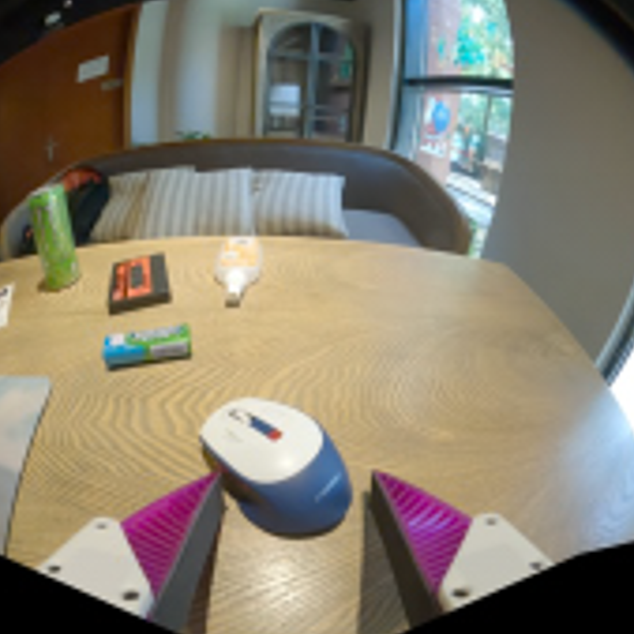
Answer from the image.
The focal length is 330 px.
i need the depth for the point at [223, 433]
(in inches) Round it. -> 8 inches
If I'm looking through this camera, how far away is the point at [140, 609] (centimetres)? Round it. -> 4 centimetres
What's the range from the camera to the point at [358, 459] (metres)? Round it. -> 0.22 metres
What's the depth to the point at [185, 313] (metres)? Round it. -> 0.34 metres
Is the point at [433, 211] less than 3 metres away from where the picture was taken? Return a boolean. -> True
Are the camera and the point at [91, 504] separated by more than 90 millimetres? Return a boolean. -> True
